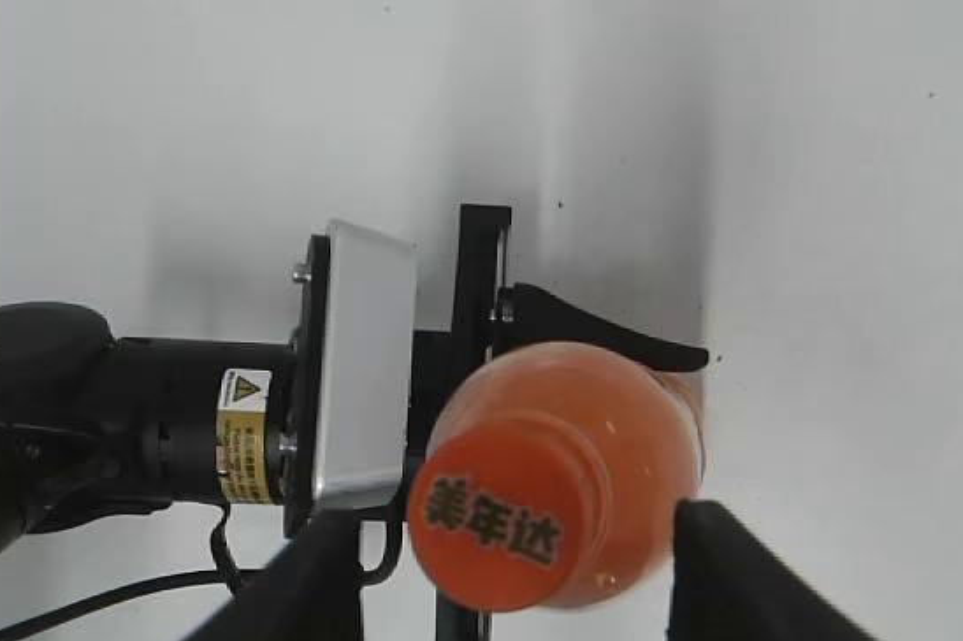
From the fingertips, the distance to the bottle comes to two centimetres.
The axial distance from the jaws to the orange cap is one centimetre.
